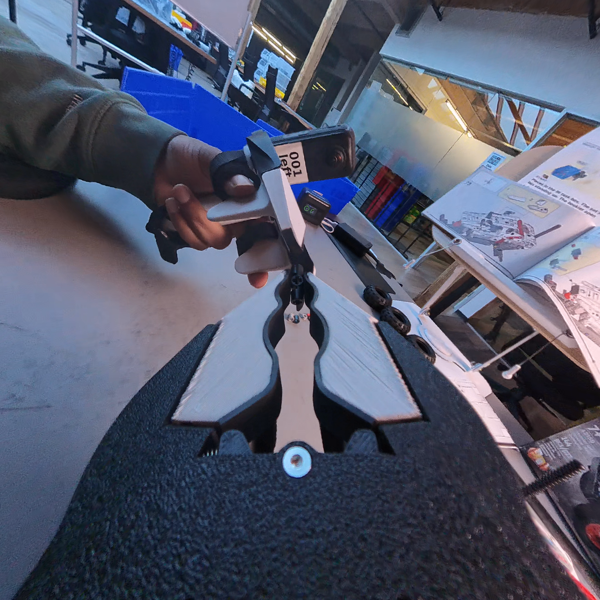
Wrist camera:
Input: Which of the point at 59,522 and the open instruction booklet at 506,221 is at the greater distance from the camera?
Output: the open instruction booklet at 506,221
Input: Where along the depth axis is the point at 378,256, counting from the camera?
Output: approximately 3484 mm
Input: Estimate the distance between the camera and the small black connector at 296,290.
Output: approximately 132 mm
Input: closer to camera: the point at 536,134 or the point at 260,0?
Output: the point at 536,134
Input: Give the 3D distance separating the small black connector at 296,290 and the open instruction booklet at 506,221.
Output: approximately 438 mm
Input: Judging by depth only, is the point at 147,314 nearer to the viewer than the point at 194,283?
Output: yes
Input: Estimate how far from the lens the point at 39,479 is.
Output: approximately 119 mm
